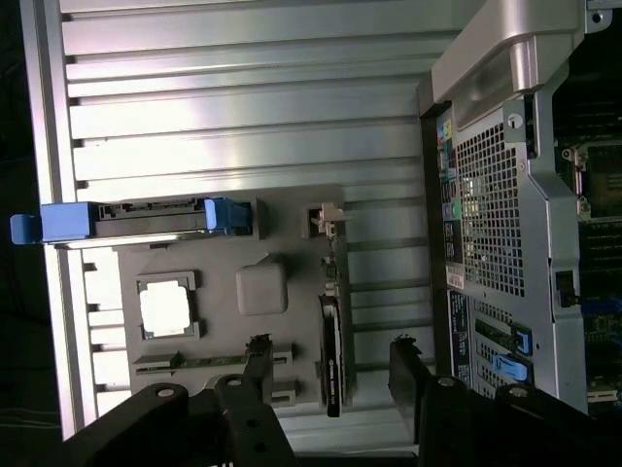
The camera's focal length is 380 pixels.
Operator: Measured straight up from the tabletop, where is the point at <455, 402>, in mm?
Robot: 279
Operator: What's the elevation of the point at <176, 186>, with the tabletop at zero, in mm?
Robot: 0
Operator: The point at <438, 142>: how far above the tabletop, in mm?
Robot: 17
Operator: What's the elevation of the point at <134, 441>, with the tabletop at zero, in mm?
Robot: 288
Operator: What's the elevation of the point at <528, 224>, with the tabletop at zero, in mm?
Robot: 148
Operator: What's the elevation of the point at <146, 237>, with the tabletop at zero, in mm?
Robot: 154
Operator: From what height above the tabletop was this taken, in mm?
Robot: 370
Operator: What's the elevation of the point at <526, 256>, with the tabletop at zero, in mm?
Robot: 143
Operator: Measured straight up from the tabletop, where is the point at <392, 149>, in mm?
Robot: 0
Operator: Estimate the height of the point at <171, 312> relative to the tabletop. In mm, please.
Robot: 23
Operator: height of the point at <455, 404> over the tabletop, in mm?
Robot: 280
